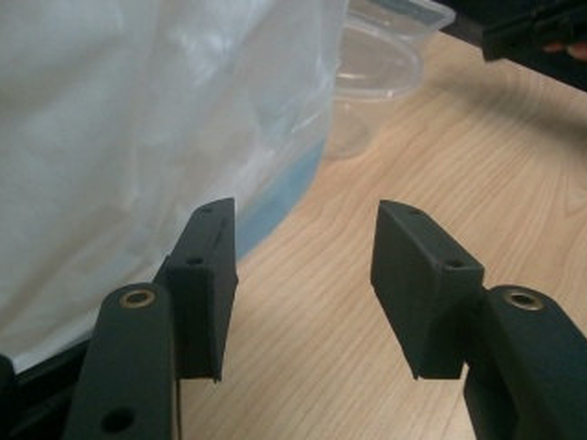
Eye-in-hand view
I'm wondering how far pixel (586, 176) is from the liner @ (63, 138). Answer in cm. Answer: 39.6
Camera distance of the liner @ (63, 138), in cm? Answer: 7.2
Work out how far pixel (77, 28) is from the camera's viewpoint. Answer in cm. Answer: 6.4
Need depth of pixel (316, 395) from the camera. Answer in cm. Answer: 18.6
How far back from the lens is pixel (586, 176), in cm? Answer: 34.4
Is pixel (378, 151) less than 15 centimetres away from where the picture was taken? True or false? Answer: false
